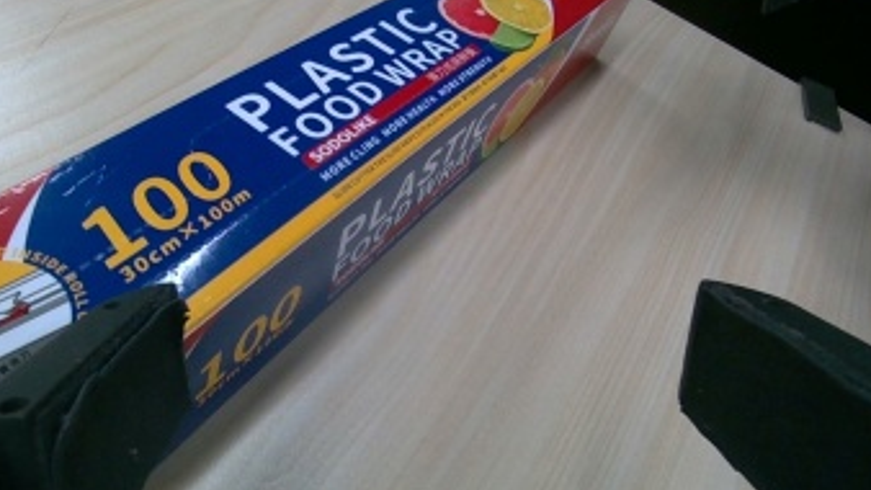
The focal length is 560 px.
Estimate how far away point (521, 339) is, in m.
0.193
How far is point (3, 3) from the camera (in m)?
0.223
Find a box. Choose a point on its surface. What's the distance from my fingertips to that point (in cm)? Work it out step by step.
Where the fingertips would meet: at (426, 308), depth ~ 11.4 cm
Box: at (248, 199), depth ~ 13.5 cm
Ahead = object depth - fingertip depth = 13.5 - 11.4 = 2.1 cm
Right of the fingertips ~ -4.1 cm
Down from the fingertips ~ -2.5 cm
Straight-line distance = sqrt(ahead**2 + right**2 + down**2) = sqrt(2.1**2 + (-4.1)**2 + (-2.5)**2) = 5.2 cm
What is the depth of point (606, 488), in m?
0.170
